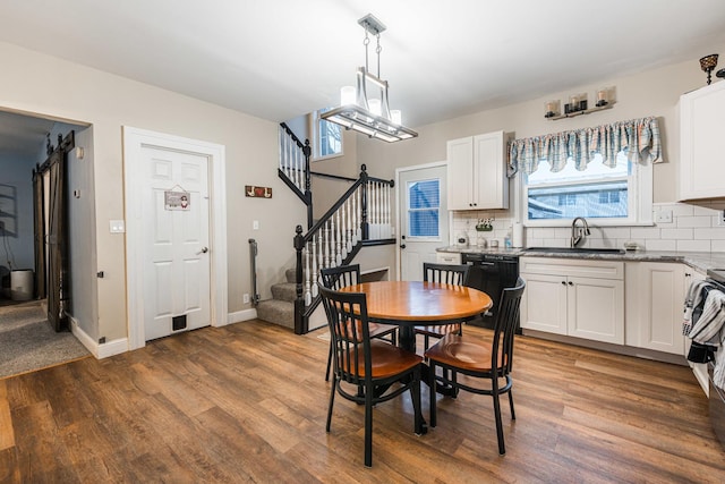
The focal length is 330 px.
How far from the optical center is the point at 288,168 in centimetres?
482

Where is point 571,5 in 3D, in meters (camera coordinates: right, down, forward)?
(1.42, -1.61, 2.25)

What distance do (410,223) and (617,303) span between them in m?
2.80

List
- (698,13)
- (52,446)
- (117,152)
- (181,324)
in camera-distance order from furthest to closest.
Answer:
1. (181,324)
2. (117,152)
3. (698,13)
4. (52,446)

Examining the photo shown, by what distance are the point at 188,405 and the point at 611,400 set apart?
2.90 metres

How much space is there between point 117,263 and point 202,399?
1.77 metres

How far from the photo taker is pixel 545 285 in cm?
339

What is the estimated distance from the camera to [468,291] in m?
2.36

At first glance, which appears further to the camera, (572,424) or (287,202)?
(287,202)

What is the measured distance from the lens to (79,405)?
2291mm

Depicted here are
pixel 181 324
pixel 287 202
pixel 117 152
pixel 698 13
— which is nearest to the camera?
pixel 698 13

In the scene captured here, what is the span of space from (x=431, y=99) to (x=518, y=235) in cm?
193

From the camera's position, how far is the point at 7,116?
404 cm

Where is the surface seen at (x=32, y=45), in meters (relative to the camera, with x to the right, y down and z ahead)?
(-2.67, -1.58, 2.67)

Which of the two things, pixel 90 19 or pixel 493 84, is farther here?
pixel 493 84

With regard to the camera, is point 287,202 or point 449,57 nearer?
point 449,57

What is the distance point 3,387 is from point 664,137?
6110 mm

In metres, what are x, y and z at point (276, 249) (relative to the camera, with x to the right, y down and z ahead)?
(-1.20, 0.11, 4.66)

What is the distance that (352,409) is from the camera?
2205 millimetres

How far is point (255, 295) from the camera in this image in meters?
4.37

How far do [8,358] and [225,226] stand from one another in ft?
7.51

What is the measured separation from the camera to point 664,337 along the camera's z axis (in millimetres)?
2807

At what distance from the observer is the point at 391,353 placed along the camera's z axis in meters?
2.03
